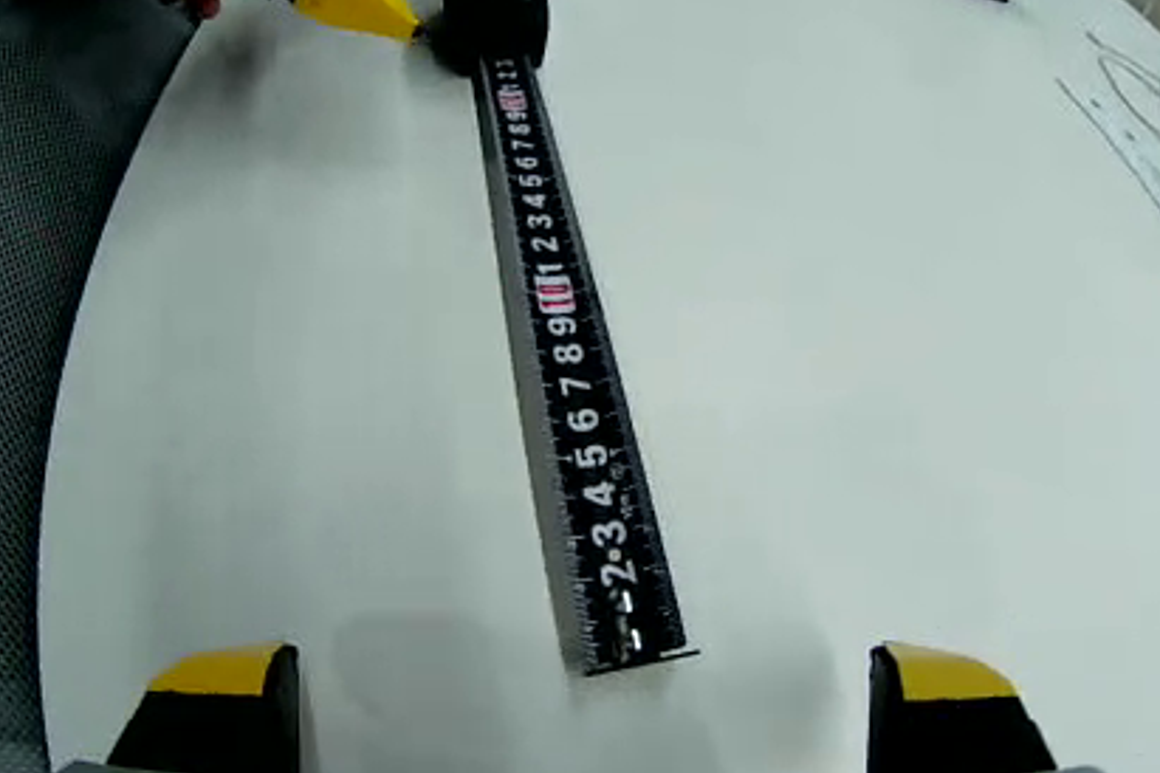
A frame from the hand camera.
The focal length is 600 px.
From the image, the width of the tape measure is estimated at 2.7cm.
